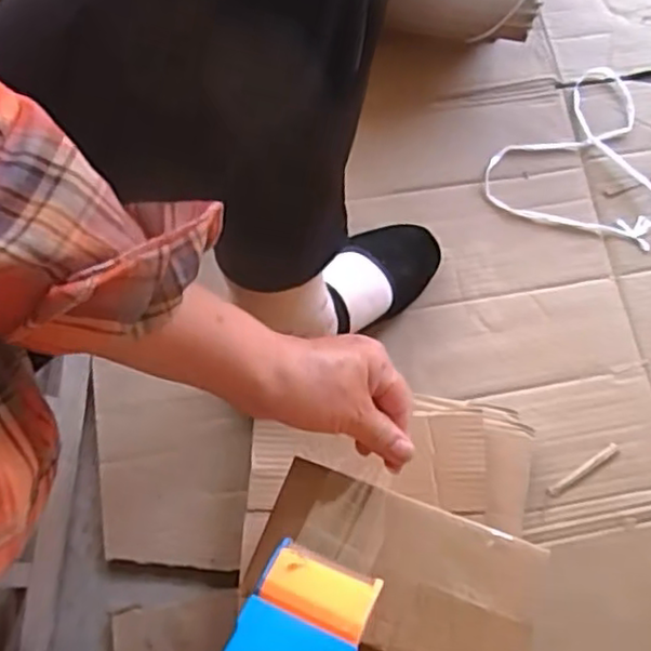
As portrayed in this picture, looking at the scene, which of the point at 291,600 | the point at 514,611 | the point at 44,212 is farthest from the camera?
the point at 514,611

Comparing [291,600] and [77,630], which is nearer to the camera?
[291,600]

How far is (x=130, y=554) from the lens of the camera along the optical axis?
2.153 ft

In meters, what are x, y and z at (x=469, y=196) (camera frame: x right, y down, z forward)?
(0.152, -0.136, 0.741)

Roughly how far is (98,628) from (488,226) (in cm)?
51.7

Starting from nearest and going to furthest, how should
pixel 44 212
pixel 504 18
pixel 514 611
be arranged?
pixel 44 212, pixel 514 611, pixel 504 18

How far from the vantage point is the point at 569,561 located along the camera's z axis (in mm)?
633

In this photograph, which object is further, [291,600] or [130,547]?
[130,547]

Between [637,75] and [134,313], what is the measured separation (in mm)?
652

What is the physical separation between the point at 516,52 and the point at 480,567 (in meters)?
0.562

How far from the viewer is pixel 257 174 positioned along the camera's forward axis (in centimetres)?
56.3

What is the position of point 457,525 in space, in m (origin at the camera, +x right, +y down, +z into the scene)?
(0.085, 0.127, 0.462)

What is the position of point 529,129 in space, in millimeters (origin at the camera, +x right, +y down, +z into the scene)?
(220, -212, 751)

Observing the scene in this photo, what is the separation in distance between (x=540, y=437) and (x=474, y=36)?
1.355 feet

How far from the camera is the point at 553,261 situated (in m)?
0.718

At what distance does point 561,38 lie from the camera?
775 mm

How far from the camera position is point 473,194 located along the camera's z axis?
2.433ft

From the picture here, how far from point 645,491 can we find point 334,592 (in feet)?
1.277

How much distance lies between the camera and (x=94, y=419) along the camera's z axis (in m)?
0.687

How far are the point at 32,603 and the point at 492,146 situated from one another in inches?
23.75

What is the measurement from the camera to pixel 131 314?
0.360 meters

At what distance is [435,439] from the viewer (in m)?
0.638
